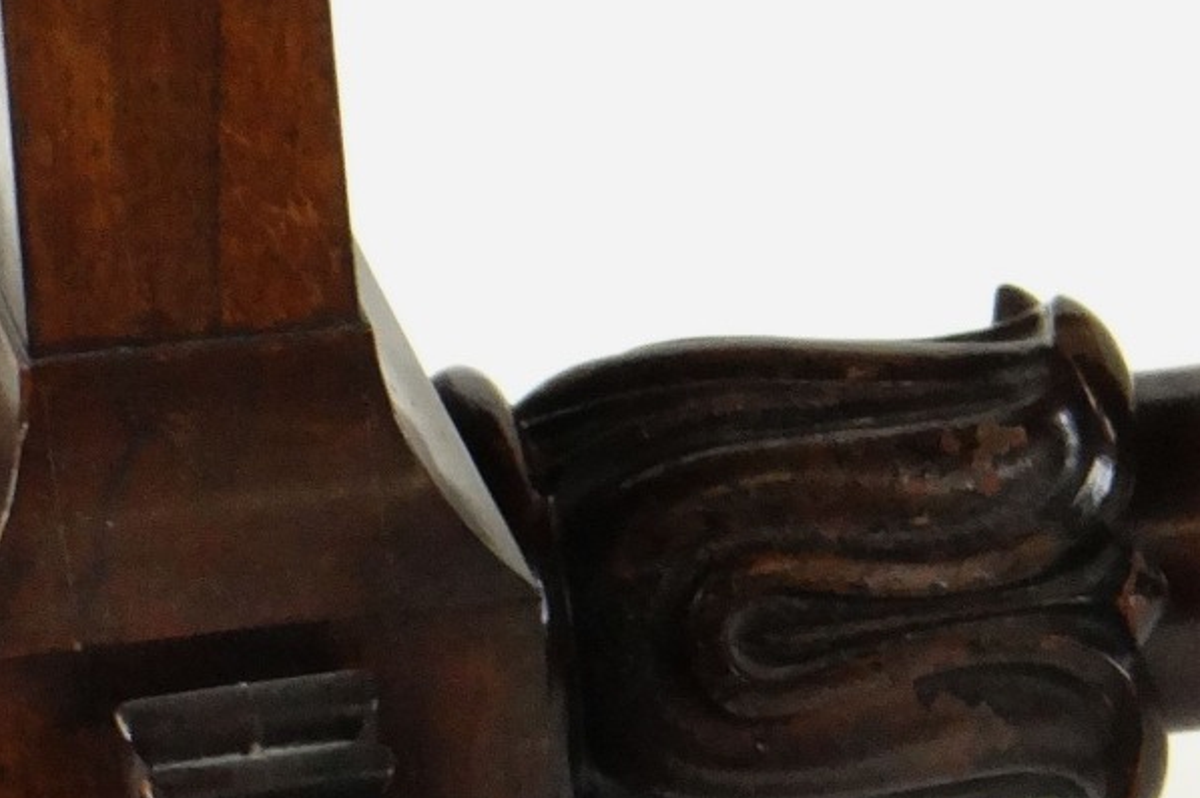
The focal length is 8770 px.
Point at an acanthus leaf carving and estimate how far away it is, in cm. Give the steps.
Location: (839, 584)
Edge pixels: (546, 568), (1154, 598)
Size in pixels = sqrt((1154 - 546)**2 + (598 - 568)**2) = 609 px
Actual size ~ 12.0 cm
Distance from the camera = focal length * actual size / size in pixels = 8770 * 12.0 / 609 = 172.8 cm
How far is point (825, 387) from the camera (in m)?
1.734
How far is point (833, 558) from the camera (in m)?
1.723
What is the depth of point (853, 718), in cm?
174.4
